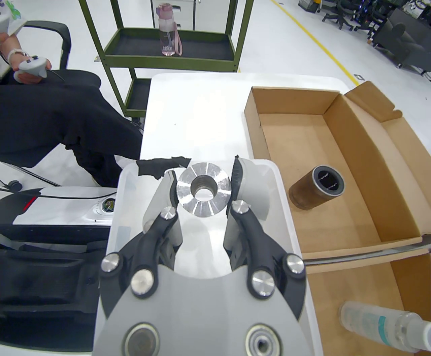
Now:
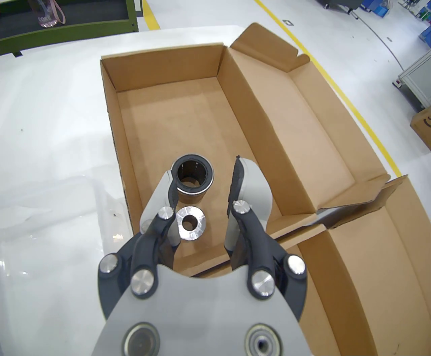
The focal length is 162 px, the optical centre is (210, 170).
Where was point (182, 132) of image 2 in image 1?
[296, 152]
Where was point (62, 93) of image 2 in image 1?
[207, 106]
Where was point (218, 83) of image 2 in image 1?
[324, 120]
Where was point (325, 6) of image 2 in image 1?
[398, 65]
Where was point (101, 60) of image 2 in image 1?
[252, 89]
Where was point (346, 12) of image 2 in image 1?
[420, 73]
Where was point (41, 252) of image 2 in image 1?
[185, 214]
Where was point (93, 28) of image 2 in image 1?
[207, 64]
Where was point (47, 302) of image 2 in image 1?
[182, 256]
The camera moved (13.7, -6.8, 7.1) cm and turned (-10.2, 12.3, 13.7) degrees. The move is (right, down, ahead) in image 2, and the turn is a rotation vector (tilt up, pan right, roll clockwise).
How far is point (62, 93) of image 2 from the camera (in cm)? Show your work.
Match in image 1: (207, 106)
Lens distortion: too large to triangulate
Depth ≈ 27.7 cm
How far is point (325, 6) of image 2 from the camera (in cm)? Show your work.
Match in image 1: (398, 65)
Lens distortion: too large to triangulate
Depth ≈ 200.2 cm
